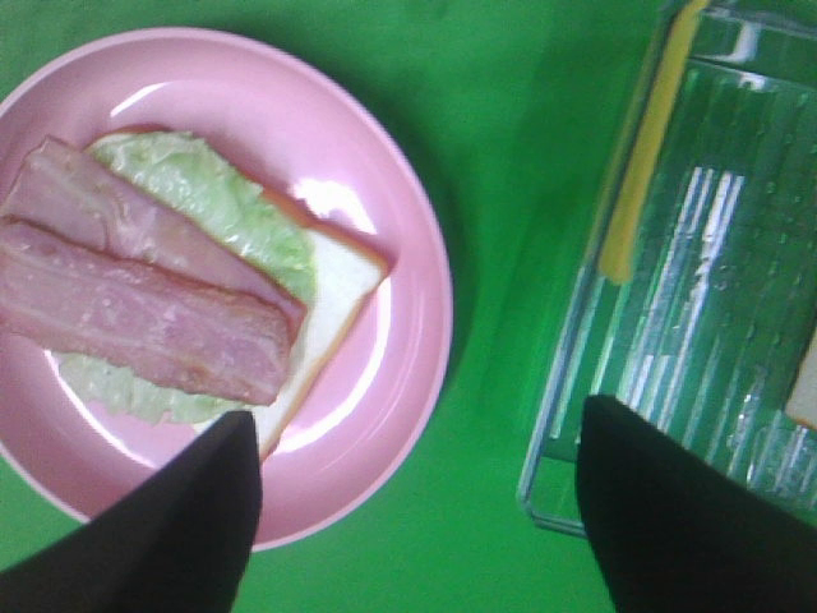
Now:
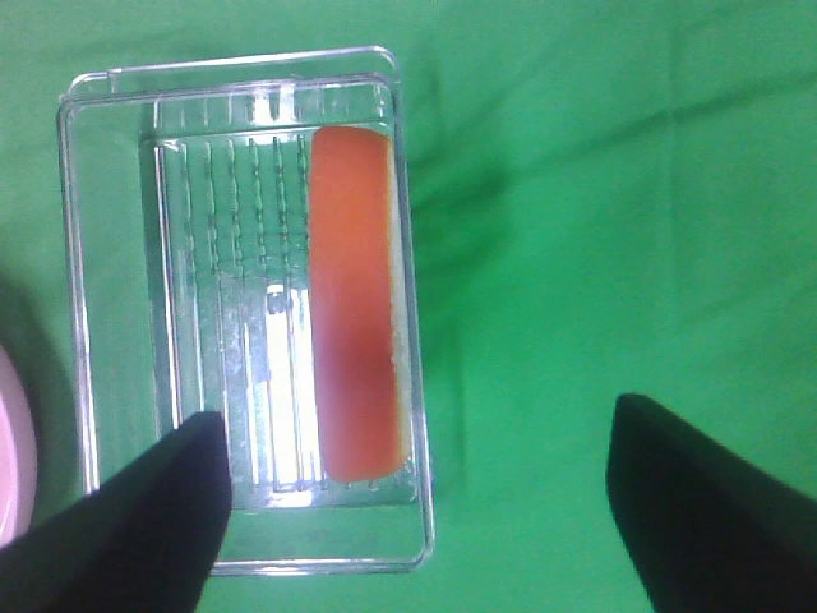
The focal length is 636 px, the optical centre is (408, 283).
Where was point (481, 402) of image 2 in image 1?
out of view
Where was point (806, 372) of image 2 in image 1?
out of view
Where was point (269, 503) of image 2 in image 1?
hidden
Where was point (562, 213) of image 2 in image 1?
out of view
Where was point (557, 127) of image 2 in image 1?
out of view
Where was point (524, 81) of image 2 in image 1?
out of view
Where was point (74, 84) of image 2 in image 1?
out of view
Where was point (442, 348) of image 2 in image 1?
out of view
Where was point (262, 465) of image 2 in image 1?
hidden
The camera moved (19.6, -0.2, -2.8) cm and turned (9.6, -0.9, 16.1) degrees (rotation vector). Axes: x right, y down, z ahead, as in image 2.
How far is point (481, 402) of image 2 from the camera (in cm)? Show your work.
In image 1: out of view, so can't triangulate
Estimated depth ≈ 29.0 cm
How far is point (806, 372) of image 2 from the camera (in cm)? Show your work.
In image 1: out of view, so can't triangulate
Estimated depth ≈ 28.0 cm
